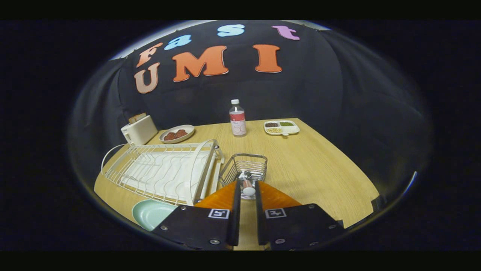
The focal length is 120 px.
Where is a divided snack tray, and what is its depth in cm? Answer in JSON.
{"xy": [281, 127], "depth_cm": 52.4}
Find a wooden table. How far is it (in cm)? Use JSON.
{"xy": [312, 166], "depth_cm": 30.2}
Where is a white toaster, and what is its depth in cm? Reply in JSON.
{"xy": [139, 130], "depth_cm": 45.2}
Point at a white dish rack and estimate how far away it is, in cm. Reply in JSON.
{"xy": [165, 171], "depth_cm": 31.7}
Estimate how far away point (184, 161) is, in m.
0.361
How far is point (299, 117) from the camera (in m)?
0.711
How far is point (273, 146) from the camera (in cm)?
41.6
